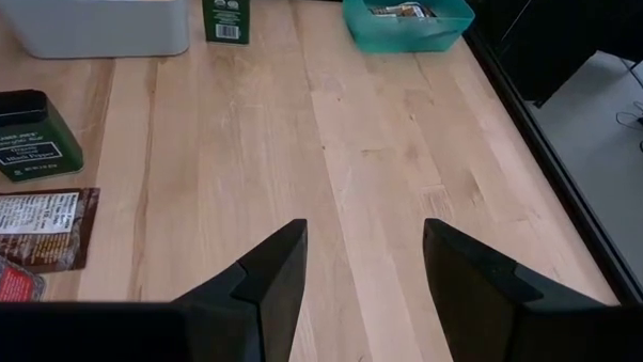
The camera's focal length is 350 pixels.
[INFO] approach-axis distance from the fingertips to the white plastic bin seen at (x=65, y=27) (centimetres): 30.3
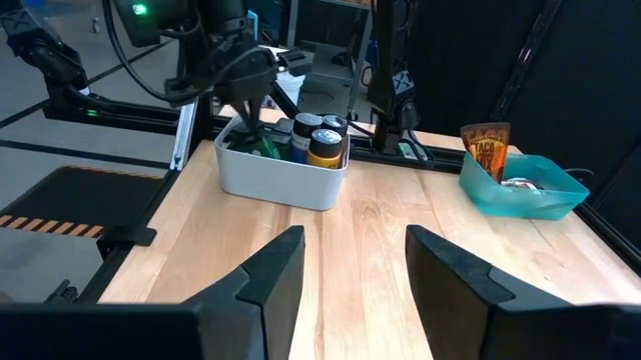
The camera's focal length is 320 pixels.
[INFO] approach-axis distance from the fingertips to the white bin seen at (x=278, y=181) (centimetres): 34.3
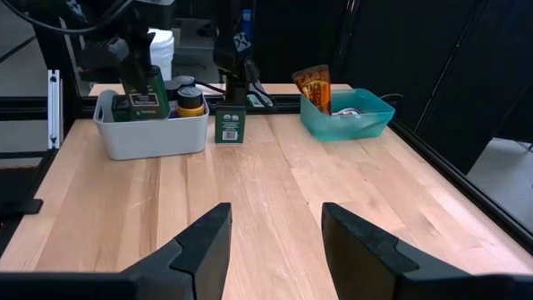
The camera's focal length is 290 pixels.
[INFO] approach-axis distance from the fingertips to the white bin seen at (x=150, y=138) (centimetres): 38.9
